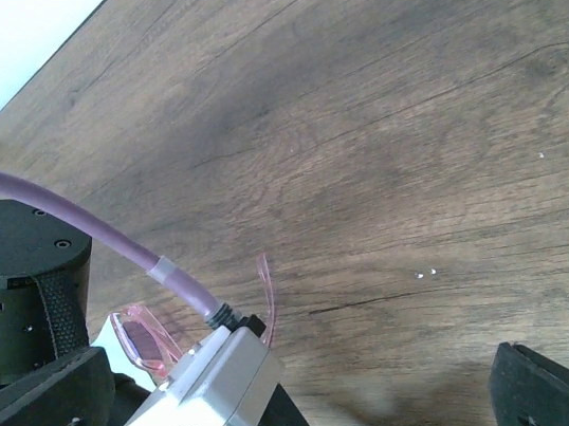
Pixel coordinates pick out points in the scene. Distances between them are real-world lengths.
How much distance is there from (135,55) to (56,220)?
0.33 metres

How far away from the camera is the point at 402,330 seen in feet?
0.79

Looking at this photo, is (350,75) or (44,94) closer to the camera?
(350,75)

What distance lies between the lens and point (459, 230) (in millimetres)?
226

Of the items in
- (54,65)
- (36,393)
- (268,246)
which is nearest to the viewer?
(36,393)

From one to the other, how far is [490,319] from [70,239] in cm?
20.5

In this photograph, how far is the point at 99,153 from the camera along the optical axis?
47.6 cm

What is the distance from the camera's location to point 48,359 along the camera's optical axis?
6.87 inches

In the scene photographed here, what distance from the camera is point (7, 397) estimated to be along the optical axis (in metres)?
0.07

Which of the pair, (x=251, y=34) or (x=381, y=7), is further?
(x=251, y=34)

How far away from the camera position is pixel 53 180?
1.786 ft

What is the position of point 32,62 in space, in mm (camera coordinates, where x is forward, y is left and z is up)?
(631, 381, 227)

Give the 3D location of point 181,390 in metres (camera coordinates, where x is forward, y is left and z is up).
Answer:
(0.141, 0.035, -0.061)

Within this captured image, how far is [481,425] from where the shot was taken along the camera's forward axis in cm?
20.9

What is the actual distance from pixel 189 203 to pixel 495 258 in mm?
252

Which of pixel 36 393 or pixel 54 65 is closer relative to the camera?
pixel 36 393

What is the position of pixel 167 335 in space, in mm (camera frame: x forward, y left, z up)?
(368, 104, -110)

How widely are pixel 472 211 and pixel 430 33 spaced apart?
11.2 cm

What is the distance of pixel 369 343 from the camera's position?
25.2 cm

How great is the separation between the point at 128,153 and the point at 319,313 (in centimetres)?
28.2

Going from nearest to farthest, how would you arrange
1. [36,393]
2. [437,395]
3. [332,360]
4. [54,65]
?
[36,393] → [437,395] → [332,360] → [54,65]

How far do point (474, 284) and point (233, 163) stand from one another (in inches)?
8.09

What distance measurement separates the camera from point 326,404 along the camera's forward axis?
266 millimetres
